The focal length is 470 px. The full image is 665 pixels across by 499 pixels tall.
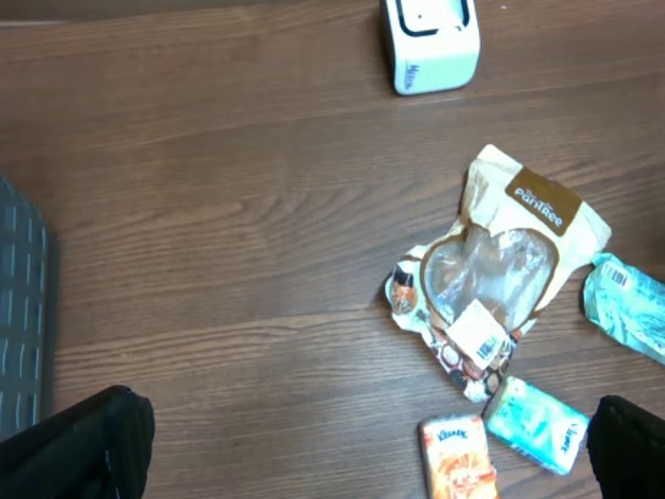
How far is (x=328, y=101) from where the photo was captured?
51.4 cm

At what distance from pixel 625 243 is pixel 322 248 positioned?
0.305 m

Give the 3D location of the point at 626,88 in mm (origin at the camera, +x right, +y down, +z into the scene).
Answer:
(337, -184, 509)

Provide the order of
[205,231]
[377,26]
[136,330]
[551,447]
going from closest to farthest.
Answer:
1. [551,447]
2. [136,330]
3. [205,231]
4. [377,26]

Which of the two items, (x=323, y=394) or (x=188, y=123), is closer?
(x=323, y=394)

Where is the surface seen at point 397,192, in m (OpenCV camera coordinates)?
(0.067, -0.058, 0.477)

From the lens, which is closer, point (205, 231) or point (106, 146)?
point (205, 231)

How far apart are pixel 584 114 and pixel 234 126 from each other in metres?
0.385

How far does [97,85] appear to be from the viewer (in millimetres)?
528

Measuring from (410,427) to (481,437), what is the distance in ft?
0.200

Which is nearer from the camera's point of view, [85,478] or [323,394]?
[85,478]

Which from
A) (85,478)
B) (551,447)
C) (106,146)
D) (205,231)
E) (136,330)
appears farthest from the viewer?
(106,146)

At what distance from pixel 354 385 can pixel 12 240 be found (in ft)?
0.969

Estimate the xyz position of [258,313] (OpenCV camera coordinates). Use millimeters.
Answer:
(-67, 60, 442)

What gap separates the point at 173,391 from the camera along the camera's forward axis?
423 mm

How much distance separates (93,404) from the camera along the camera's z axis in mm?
85

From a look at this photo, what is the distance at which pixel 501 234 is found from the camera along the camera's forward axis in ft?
1.350

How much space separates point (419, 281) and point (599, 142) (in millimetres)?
273

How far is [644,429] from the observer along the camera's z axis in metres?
0.075

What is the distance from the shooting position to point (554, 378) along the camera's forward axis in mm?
414

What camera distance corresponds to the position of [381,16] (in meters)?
0.546

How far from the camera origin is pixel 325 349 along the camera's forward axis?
1.410ft

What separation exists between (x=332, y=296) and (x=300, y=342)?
0.170 ft
